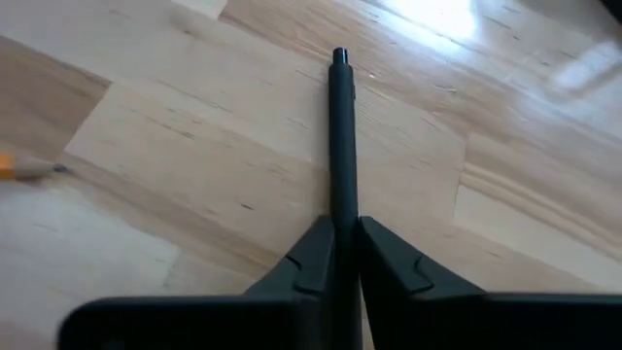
- Lateral offset direction of the orange pencil relative to the TCP: left or right?
= left
- Find how much the orange pencil is above or below the end effector axis, per the wrist camera. I need it in centimeters. No need to be exact. Positive means down.
= -2
